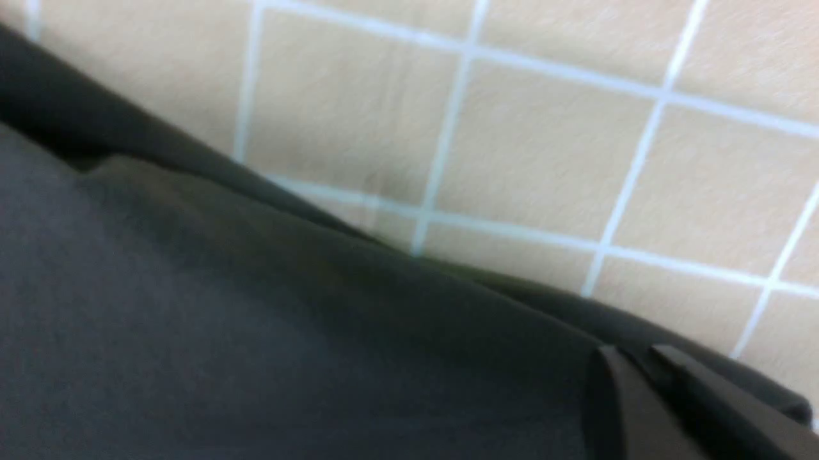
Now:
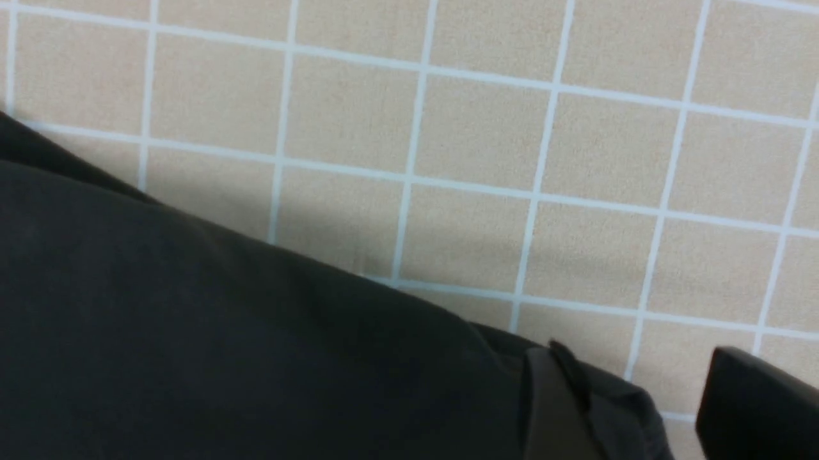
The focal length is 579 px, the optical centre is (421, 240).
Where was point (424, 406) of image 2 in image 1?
[456, 393]
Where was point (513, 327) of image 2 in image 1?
[590, 288]
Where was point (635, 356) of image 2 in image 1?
[749, 338]
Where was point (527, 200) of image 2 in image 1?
[646, 105]
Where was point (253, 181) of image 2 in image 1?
[211, 36]
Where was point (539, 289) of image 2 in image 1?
[637, 239]
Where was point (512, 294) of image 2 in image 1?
[596, 241]
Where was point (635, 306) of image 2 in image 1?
[767, 273]
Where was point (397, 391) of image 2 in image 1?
[419, 372]
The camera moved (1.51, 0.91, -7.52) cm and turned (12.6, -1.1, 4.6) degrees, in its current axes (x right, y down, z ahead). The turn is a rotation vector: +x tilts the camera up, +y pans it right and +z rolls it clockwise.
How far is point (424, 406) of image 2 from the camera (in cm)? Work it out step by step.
Match in image 1: (456, 393)
Lens distortion: small
With the camera's turn undone = (456, 393) rotated by (-12.6, 1.1, -4.6) degrees = (489, 536)
Shift in y = 536 - 406 = 130 px
Pixels from centre = 536 - 240 = 296 px
Depth = (focal length · move down - pixels from centre · move ahead) / shift = (579 · 0.91 - 296 · (-7.52)) / 130 = (526.89 - (-2225.92)) / 130 = 2752.81 / 130 = 21.2 cm
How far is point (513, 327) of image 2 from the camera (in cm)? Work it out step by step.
Match in image 1: (590, 288)
Lens distortion: small
With the camera's turn undone = (590, 288) rotated by (-12.6, 1.1, -4.6) degrees = (618, 406)
Shift in x = 618 - 513 = 105 px
Pixels from centre = 618 - 421 = 197 px
Depth = (focal length · move right - pixels from centre · move ahead) / shift = (579 · 1.51 - 197 · (-7.52)) / 105 = (874.29 - (-1481.44)) / 105 = 2355.73 / 105 = 22.4 cm
